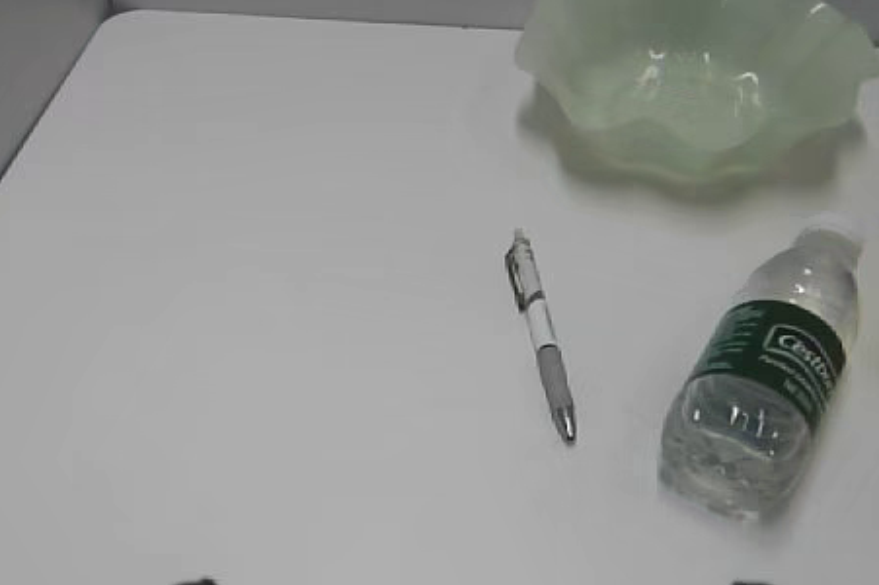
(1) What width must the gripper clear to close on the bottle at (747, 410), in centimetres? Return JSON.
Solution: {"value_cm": 5.4}
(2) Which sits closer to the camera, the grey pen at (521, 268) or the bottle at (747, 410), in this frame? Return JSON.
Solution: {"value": "bottle"}
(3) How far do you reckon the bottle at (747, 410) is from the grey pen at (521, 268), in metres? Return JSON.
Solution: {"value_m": 0.166}
